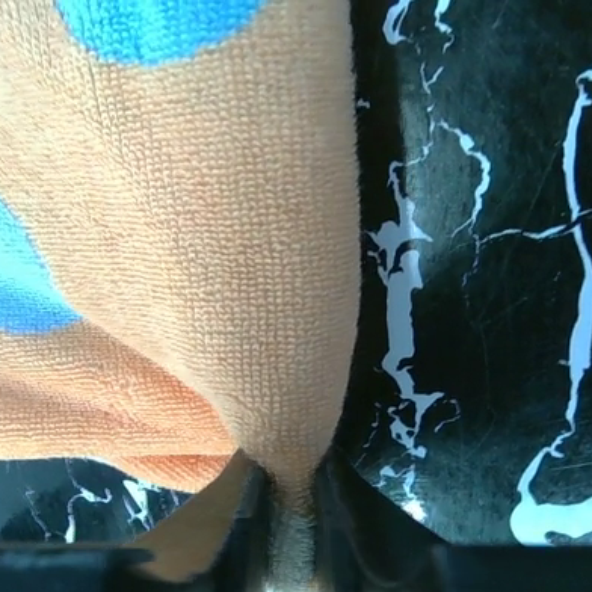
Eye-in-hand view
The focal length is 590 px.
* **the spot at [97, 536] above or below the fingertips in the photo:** below
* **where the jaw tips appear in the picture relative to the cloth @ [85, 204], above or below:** below
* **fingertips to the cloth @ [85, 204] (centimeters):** 7.3
